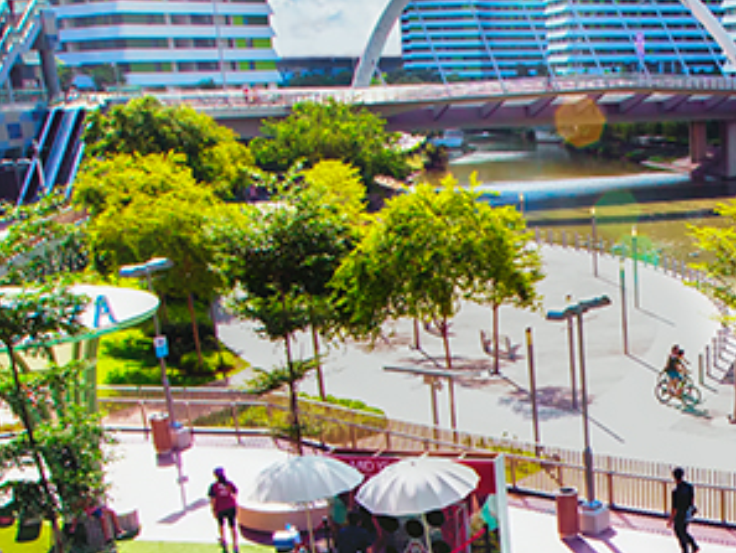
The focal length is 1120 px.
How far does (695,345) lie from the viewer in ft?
93.0

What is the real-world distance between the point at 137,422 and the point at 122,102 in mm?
45616

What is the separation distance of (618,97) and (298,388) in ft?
167

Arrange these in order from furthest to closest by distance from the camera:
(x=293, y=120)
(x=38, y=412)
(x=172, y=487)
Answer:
(x=293, y=120)
(x=172, y=487)
(x=38, y=412)

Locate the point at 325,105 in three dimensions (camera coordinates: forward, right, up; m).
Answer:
(65.10, -1.44, 9.06)

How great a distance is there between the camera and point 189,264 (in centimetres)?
3024

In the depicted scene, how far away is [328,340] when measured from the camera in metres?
31.2

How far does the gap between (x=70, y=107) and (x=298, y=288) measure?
42818 mm

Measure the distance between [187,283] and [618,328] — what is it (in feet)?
35.3

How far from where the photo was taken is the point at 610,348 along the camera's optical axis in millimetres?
28855

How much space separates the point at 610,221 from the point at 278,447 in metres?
44.2

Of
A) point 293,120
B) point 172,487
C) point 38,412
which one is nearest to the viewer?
point 38,412

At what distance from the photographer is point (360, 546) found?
44.7ft

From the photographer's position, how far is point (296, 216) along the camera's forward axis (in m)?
25.3

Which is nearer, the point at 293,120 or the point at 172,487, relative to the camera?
the point at 172,487

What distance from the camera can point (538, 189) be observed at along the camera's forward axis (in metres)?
78.0

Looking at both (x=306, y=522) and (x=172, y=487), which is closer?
(x=306, y=522)

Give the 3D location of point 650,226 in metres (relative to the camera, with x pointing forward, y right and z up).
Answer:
(59.68, 14.99, 2.81)

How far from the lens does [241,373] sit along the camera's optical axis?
1167 inches

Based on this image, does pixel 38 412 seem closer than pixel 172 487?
Yes

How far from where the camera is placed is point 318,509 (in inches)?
645

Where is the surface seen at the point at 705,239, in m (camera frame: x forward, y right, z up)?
(24.53, 7.43, 0.91)

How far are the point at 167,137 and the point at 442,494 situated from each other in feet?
145
